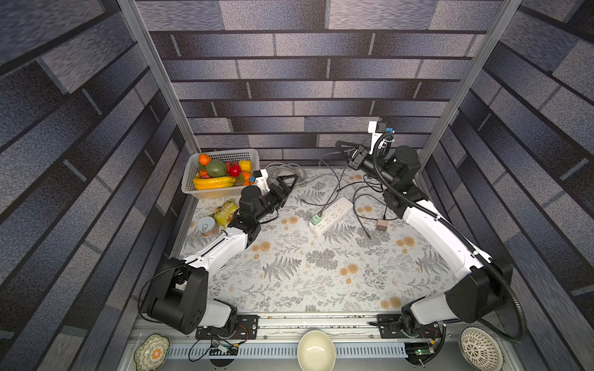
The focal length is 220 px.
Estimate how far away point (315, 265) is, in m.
0.89
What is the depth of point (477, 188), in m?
0.86
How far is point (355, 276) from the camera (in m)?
0.87
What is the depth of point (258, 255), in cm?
92.4
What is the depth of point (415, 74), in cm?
90.1
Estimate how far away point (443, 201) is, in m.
1.07
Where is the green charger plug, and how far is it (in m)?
(315, 219), 0.941 m
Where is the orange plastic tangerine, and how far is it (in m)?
(204, 159), 1.109 m
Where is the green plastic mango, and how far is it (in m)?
(215, 168), 1.097 m
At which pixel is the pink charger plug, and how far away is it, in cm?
(381, 224), 98.1 cm
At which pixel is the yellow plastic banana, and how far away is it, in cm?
(200, 182), 108.1 cm
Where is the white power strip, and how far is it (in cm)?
(343, 205), 106.0 cm
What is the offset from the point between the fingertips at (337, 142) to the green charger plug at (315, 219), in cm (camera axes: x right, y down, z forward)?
-4.5, 26.9, 26.9
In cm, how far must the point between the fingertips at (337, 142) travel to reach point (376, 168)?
14.2
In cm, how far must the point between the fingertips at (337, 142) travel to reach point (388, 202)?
22.8
